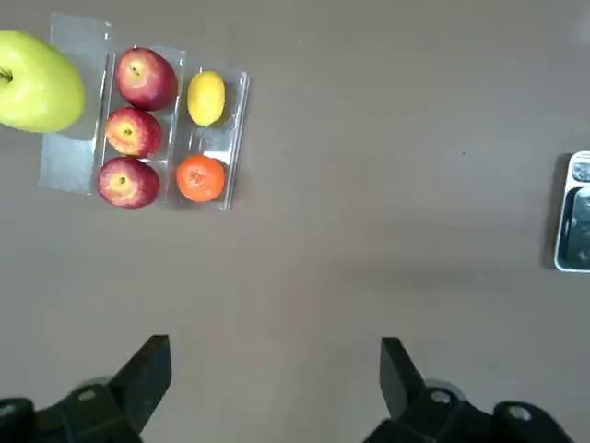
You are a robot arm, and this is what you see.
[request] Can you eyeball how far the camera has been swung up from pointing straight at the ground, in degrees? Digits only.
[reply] 7
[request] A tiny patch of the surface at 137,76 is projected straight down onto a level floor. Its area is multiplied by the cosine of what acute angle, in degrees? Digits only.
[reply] 12
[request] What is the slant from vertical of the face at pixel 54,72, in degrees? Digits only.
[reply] 17
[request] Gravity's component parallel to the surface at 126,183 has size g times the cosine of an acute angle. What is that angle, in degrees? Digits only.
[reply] 77
